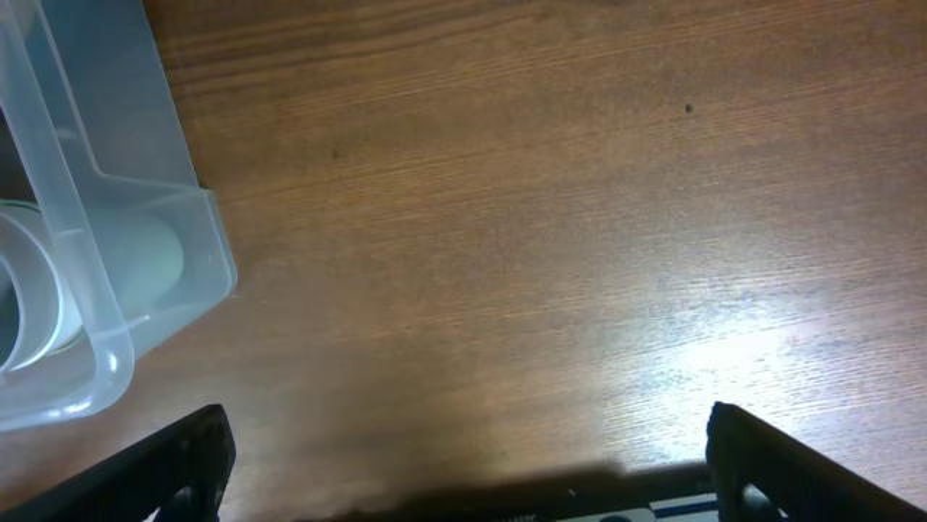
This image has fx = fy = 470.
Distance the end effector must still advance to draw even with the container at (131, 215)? 0.191 m along the approach axis.
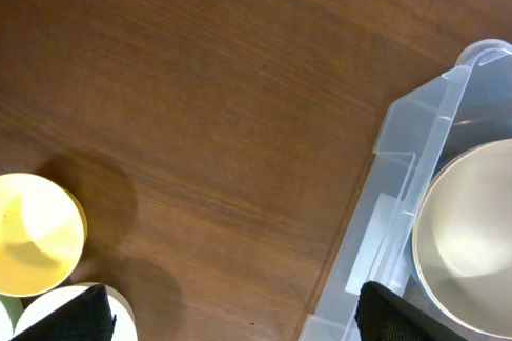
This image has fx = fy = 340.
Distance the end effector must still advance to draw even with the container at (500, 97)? 0.290 m along the approach axis.
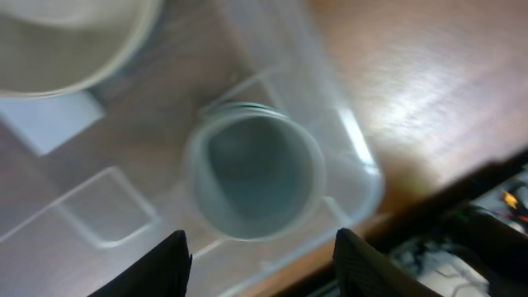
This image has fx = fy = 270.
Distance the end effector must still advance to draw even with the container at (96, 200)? 0.152 m along the approach axis.
